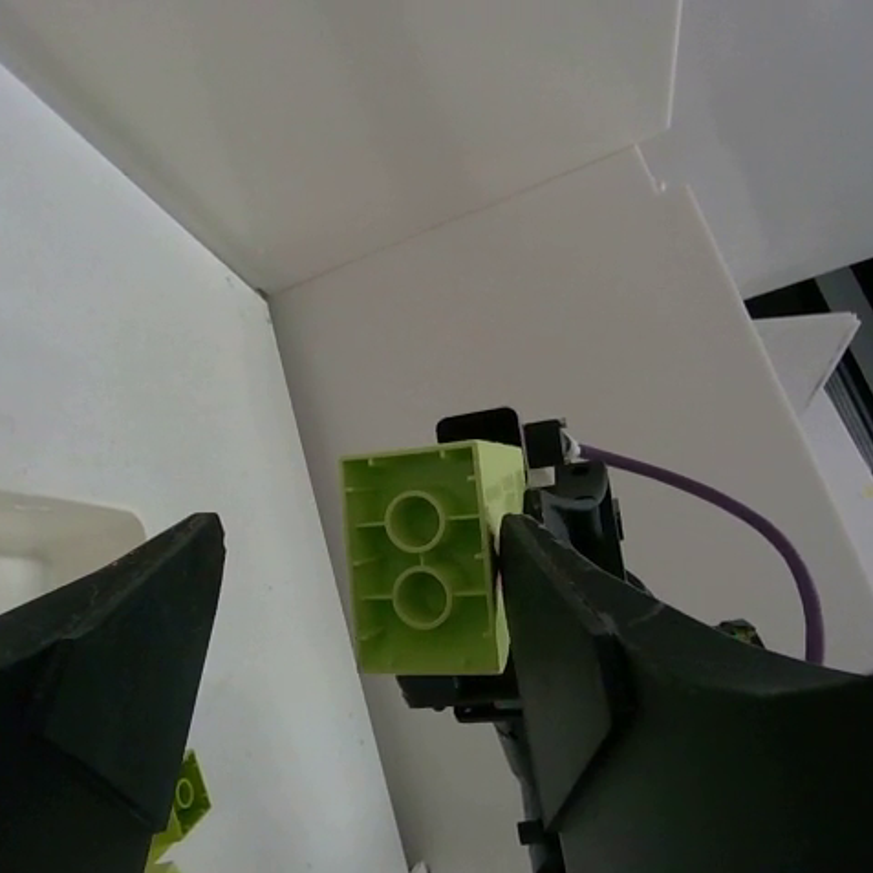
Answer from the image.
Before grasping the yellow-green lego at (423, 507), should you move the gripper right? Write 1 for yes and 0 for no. 1
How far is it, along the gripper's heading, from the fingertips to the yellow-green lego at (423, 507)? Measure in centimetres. 0.6
